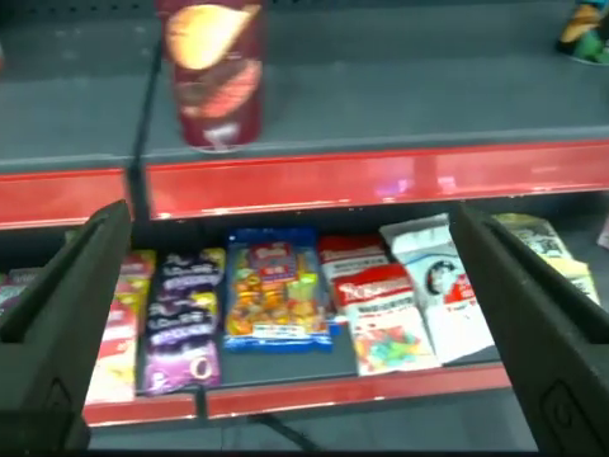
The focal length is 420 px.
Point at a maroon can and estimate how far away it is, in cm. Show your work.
Pixel: (215, 76)
Edge pixels: (171, 75), (261, 75)
Size in pixels = 261 - 171 = 90 px
Real size ~ 5.9 cm
Distance from the camera = focal length * real size / size in pixels = 420 * 5.9 / 90 = 27.5 cm
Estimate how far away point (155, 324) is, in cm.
65.9
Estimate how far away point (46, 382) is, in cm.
7.6
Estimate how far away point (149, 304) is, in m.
0.684
